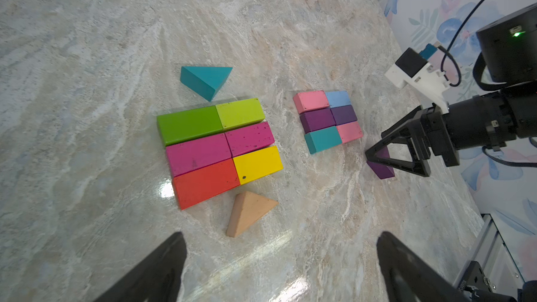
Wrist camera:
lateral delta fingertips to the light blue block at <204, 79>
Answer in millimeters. 87 to the left
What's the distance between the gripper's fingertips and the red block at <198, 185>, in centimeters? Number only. 13.3
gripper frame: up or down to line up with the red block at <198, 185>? down
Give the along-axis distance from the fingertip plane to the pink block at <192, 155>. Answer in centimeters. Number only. 10.8
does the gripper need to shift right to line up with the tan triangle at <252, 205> No.
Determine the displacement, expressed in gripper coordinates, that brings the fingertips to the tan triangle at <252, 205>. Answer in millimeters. 31 to the left, 72 down, 86 forward
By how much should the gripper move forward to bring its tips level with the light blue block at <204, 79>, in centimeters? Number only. 16.0
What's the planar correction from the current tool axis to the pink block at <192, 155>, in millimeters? 92 to the left, 30 down
